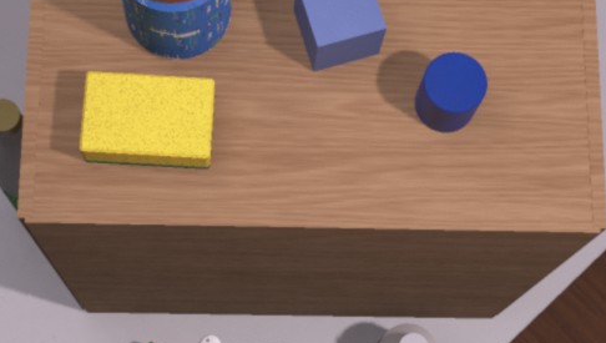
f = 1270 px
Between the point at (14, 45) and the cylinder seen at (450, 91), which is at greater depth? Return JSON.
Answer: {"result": "point at (14, 45)"}
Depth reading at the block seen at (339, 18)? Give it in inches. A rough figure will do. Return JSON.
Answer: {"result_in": 38}
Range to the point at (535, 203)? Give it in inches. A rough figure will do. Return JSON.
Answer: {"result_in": 39}
